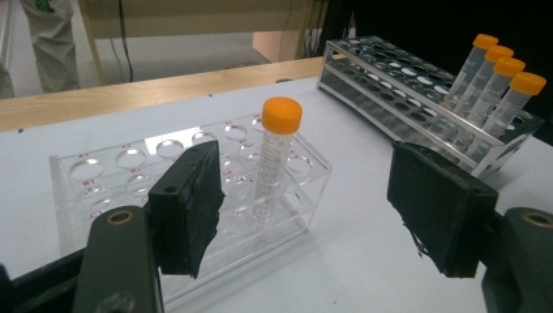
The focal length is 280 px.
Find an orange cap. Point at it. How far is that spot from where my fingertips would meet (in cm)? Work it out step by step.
Where the fingertips would meet: pixel (301, 161), depth ≈ 11.2 cm
Orange cap: pixel (281, 115), depth ≈ 14.3 cm
Forward = object depth − fingertip depth = 14.3 − 11.2 = 3.1 cm
Right of the fingertips ≈ -0.7 cm
Down from the fingertips ≈ -2.3 cm
Straight-line distance = √(forward² + right² + down²) = √(3.1² + (-0.7)² + (-2.3)²) = 3.9 cm
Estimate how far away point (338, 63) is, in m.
0.41
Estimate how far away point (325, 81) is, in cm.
41.8
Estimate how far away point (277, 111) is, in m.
0.14
